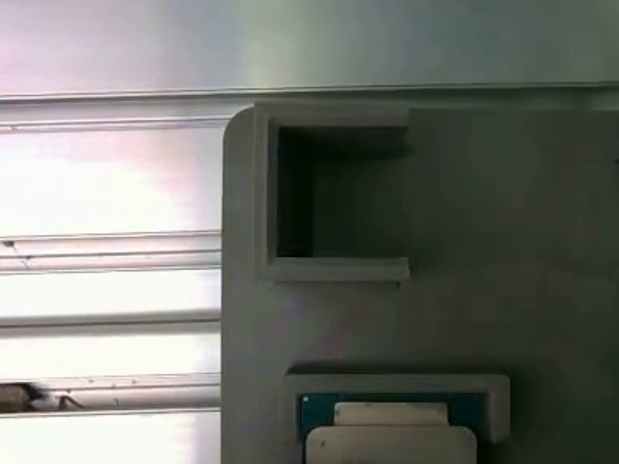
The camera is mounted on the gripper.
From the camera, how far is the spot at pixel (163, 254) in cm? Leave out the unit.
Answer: 18.1
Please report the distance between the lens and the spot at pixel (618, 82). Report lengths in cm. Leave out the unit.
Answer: 17.3
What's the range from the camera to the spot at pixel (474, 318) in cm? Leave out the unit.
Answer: 16.6
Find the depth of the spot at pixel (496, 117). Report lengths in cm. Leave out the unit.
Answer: 16.9
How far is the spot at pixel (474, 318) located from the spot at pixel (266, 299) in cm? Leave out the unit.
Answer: 5.7
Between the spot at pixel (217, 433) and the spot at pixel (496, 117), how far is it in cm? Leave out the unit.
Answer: 11.6
